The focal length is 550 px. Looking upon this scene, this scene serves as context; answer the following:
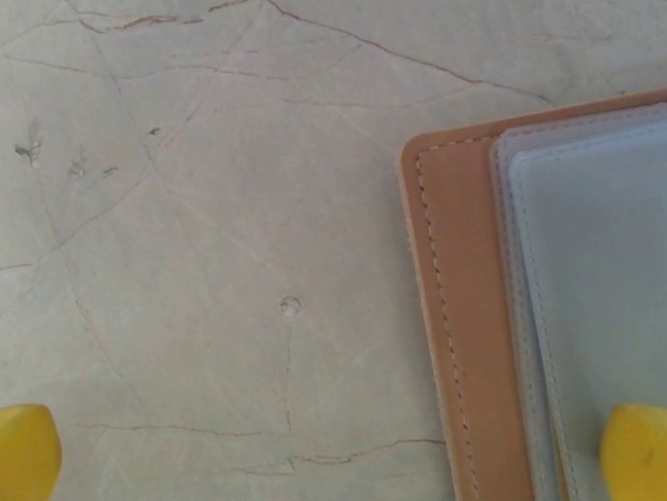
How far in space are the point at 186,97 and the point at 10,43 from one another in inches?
1.52

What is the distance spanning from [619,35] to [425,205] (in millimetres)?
48

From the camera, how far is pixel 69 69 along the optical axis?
107 mm

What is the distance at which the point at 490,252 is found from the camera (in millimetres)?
101

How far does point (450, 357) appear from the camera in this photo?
10.4cm

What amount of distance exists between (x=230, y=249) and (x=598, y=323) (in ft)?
0.23

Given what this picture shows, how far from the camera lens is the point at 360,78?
4.07 inches

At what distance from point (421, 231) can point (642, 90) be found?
4.9 centimetres

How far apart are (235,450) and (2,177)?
0.07m

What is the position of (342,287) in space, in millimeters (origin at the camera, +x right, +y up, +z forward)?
(2, -7, 106)

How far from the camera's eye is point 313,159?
10.5 cm

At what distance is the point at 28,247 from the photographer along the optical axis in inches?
4.30

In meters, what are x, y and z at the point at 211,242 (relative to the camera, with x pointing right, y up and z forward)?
(-0.024, 0.002, 0.107)

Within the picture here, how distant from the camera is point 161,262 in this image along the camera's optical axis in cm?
10.8

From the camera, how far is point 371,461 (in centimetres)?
10.7

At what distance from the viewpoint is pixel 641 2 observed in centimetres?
9.9

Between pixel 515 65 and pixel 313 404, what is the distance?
2.98 inches

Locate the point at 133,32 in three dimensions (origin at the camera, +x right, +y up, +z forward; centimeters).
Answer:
(-4.0, 4.3, 10.6)
